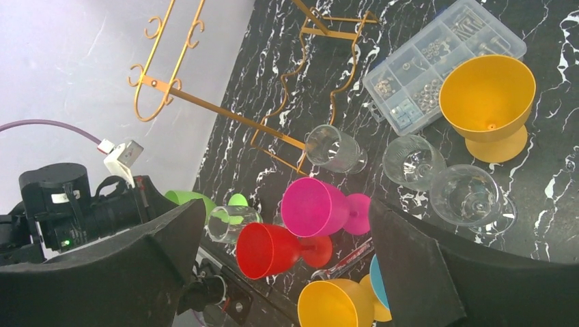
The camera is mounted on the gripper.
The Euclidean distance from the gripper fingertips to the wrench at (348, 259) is 41.9 cm.
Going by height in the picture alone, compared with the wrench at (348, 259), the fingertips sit higher.
